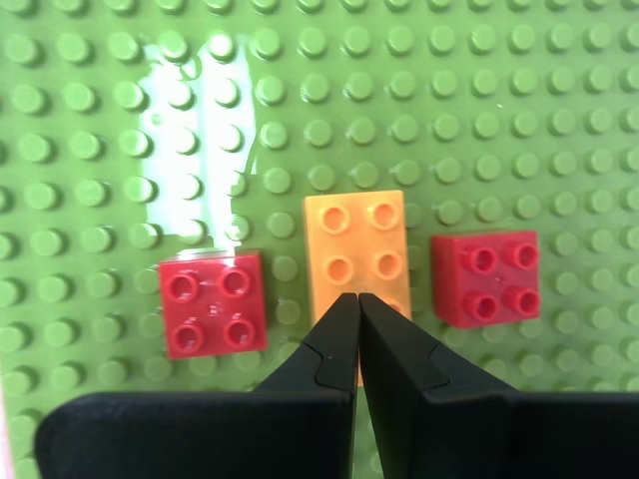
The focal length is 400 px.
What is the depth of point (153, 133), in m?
0.14
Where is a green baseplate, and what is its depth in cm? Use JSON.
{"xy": [101, 150], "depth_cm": 14.3}
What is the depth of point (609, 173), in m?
0.16
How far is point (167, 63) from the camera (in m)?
0.14
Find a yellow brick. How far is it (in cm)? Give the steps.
Location: (354, 244)
Endpoints: (308, 260), (407, 253)
Size in the image = sqrt((407 - 308)**2 + (260 - 253)**2) = 99 px
True size ~ 3.3 cm
Depth = focal length * true size / size in the image = 400 * 3.3 / 99 = 13.3 cm
